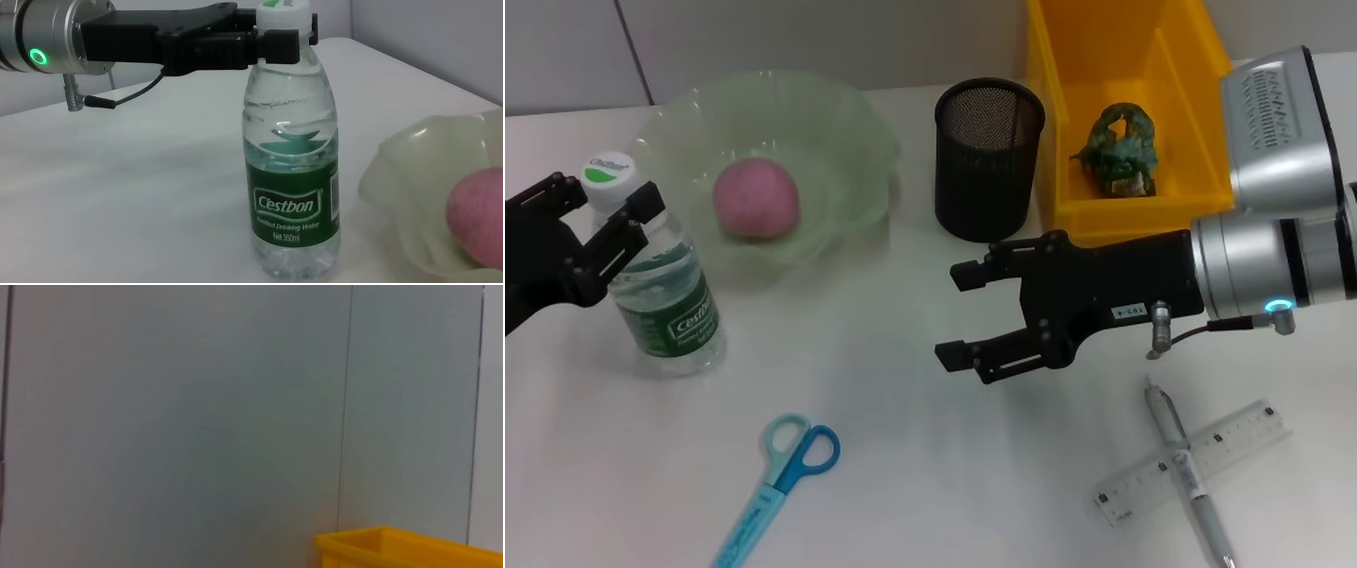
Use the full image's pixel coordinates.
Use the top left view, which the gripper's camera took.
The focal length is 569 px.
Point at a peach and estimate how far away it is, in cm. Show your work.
Pixel: (479, 212)
Endpoints: (474, 173), (474, 259)
Apparent size = 259 − 173 = 86 px
Real size ≈ 5.3 cm
Distance = focal length × real size / apparent size = 569 × 5.3 / 86 = 35.1 cm
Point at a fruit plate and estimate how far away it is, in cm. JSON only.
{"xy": [409, 180], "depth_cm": 41.3}
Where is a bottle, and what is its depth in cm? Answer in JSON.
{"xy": [295, 180], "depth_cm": 35.5}
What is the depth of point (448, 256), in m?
0.371
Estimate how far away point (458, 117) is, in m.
0.439
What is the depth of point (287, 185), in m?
0.357
